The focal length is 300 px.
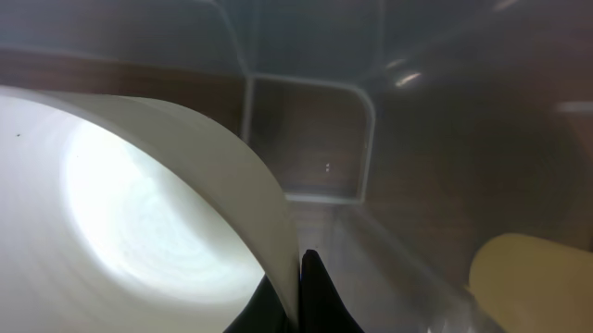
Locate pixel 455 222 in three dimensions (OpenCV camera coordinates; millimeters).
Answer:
(109, 39, 201)

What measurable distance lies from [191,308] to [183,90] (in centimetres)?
11.0

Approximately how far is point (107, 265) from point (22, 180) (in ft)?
0.15

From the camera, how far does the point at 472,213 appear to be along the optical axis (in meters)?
0.20

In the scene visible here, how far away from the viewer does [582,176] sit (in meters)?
0.21

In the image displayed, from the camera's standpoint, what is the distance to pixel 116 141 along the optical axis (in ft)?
0.37

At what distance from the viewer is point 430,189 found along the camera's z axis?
0.641ft

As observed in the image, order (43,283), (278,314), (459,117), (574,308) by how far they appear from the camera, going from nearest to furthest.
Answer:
(278,314), (43,283), (574,308), (459,117)

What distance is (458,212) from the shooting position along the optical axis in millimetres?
200

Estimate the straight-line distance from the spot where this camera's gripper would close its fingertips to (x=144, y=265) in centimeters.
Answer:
7.2

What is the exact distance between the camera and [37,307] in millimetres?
111

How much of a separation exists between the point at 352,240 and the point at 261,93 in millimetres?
108

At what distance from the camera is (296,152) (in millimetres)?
178

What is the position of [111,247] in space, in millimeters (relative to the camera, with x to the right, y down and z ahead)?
(-76, 34, 125)

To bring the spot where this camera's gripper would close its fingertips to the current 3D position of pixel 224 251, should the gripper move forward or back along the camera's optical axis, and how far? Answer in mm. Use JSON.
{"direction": "forward", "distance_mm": 28}

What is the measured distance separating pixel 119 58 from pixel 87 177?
0.244 feet

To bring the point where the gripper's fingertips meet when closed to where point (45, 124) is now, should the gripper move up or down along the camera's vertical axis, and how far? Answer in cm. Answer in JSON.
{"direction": "up", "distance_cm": 4.9}

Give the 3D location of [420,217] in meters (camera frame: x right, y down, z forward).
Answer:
(0.083, 0.035, 0.197)

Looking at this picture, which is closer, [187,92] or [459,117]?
[187,92]

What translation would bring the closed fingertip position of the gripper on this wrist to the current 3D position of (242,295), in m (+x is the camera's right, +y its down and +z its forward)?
(-0.021, 0.019, 0.029)

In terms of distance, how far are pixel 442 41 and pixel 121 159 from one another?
0.612 ft

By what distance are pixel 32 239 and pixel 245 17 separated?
0.459 ft

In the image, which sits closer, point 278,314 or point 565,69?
point 278,314

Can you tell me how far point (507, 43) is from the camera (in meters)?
0.19

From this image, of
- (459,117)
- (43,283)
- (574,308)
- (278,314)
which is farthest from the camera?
(459,117)

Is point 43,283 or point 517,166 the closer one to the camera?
point 43,283

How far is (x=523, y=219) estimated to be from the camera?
0.21 m
